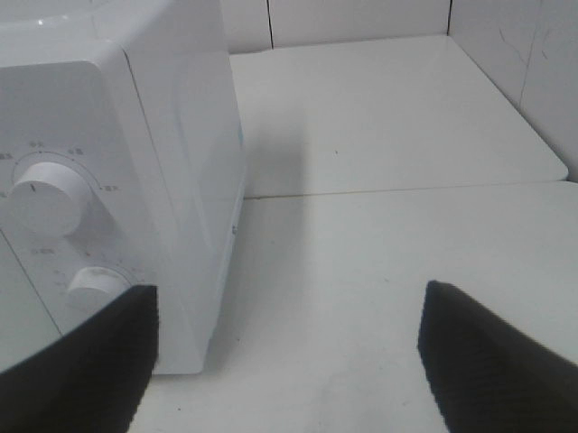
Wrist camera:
Find the left/right offset of the round button at pixel (x=51, y=198) relative to the tips of the gripper. Answer in mm.
Answer:
Something like 119 mm to the left.
remaining gripper advance to the round button at pixel (x=51, y=198)? Answer in mm.
Answer:
It's 118 mm.
